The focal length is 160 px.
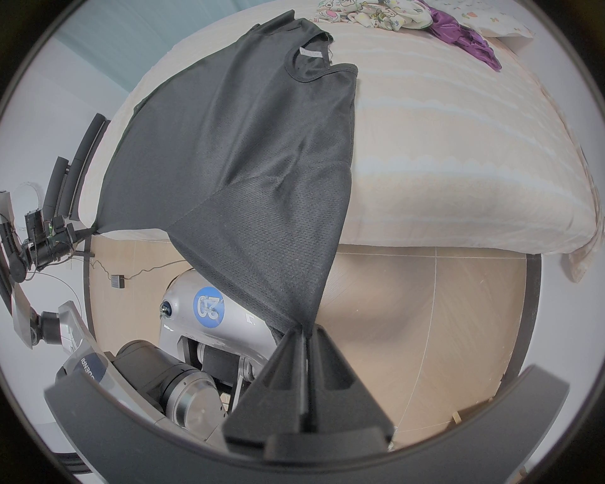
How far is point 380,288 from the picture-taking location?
0.503 meters

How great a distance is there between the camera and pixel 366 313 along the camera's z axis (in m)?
0.503

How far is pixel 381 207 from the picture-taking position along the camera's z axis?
0.166 meters

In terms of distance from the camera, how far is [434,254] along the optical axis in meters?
0.475

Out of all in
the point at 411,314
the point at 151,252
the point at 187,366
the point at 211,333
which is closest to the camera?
the point at 187,366

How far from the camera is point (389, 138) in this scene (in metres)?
0.128

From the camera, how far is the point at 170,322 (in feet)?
1.136

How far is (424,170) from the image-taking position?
12.5 cm

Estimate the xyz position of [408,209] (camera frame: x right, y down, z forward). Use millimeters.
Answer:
(118, -37, 161)

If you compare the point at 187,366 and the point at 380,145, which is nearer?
the point at 380,145

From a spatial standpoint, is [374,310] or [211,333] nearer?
[211,333]

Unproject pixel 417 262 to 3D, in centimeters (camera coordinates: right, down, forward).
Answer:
(39.4, 7.0, 48.6)

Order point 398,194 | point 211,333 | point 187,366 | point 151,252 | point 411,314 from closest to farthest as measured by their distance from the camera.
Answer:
point 398,194
point 187,366
point 211,333
point 411,314
point 151,252

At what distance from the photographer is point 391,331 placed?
476 millimetres

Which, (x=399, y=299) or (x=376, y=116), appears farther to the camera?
(x=399, y=299)

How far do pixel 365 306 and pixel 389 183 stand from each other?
0.473 m

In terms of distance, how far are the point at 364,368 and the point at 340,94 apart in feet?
2.369

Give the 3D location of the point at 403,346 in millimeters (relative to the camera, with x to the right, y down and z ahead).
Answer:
(355, 363, 458)

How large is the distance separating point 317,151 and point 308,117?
0.142ft

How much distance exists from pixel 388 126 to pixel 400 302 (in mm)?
534

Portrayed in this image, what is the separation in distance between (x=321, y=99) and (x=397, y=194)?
4.81 inches

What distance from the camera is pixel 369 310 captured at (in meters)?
0.502

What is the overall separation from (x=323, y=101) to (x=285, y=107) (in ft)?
0.128
